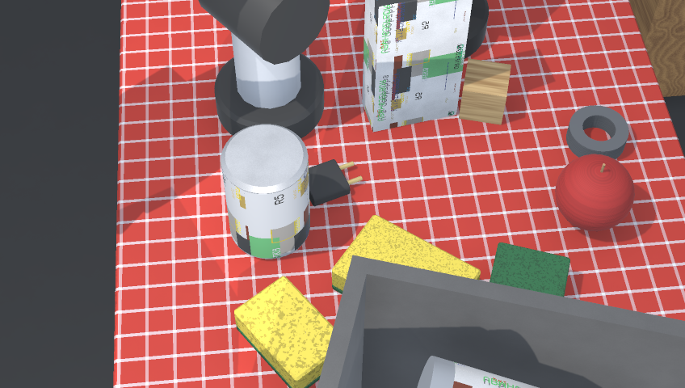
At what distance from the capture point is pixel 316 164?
3.476 ft

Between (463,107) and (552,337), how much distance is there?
382 mm

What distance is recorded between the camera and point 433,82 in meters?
1.044

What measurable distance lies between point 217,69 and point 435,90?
232mm

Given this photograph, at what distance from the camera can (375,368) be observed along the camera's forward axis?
2.759 feet

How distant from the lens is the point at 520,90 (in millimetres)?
1116

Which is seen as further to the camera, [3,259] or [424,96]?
[3,259]

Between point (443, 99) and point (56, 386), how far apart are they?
913mm

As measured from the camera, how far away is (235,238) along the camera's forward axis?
99.2cm

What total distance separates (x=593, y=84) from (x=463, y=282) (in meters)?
0.462

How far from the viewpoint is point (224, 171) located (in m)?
0.921

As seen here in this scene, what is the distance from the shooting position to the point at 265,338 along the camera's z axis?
0.915 metres

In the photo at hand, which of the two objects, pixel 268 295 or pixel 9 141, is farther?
pixel 9 141

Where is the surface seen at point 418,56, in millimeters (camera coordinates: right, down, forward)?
(70, -126, 1009)

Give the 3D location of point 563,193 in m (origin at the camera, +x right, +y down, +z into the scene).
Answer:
(0.198, 0.000, 0.986)

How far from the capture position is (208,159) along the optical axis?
3.485 ft

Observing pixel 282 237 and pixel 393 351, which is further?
pixel 282 237
